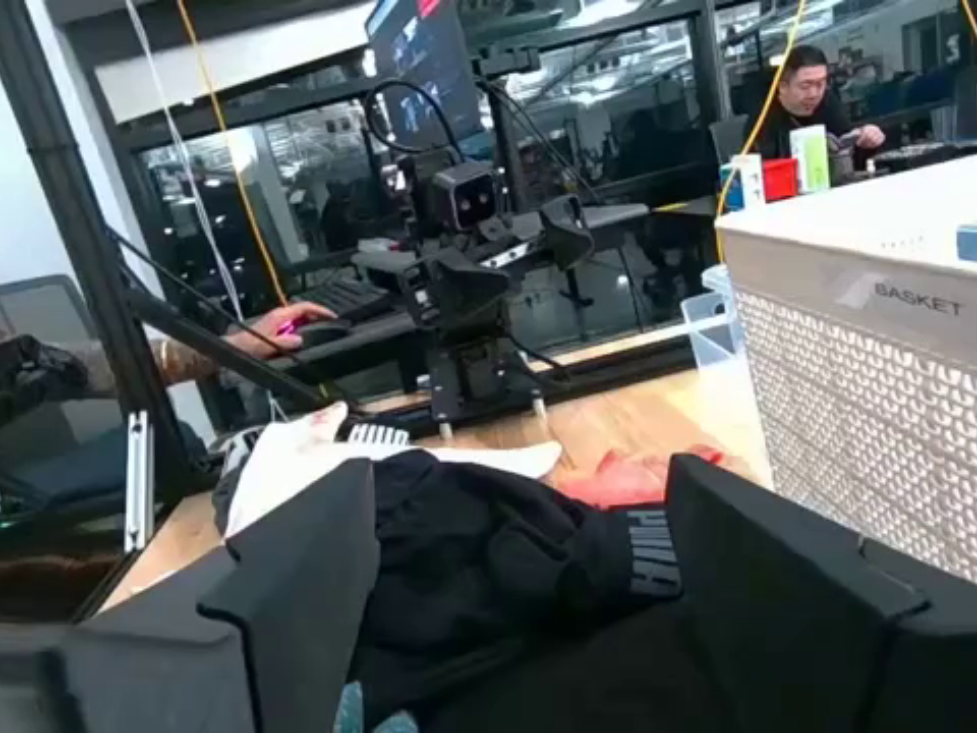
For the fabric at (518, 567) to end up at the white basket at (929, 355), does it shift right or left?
right
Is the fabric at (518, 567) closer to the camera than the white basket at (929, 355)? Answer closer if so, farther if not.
farther
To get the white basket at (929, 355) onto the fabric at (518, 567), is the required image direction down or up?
down
